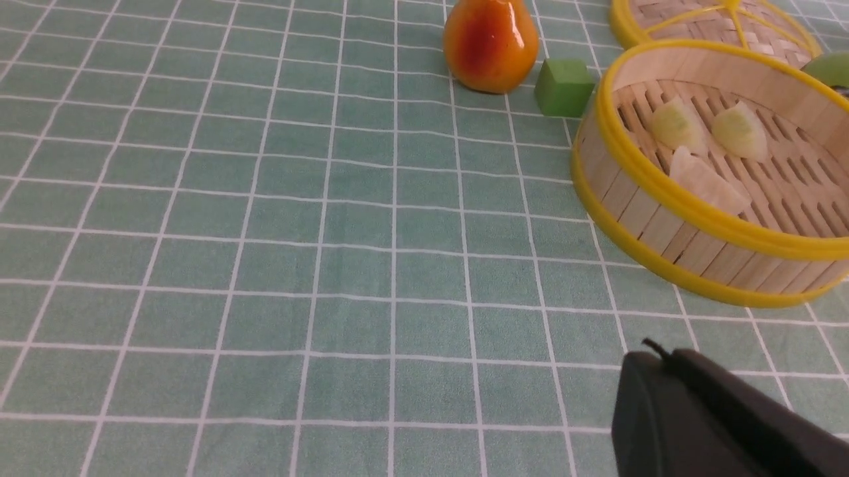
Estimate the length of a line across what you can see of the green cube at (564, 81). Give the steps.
True size ≈ 4.7 cm
Edges: (562, 116), (566, 59)
Apparent size = √((566 - 562)² + (116 - 59)²) = 57 px
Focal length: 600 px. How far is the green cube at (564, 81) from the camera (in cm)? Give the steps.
Depth = focal length · true size / apparent size = 600 · 4.7 / 57 = 49.5 cm
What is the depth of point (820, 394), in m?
0.370
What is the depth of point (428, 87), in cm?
51.3
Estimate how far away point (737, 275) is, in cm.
38.7
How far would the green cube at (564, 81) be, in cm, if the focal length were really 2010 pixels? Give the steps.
Depth = focal length · true size / apparent size = 2010 · 4.7 / 57 = 165.7 cm
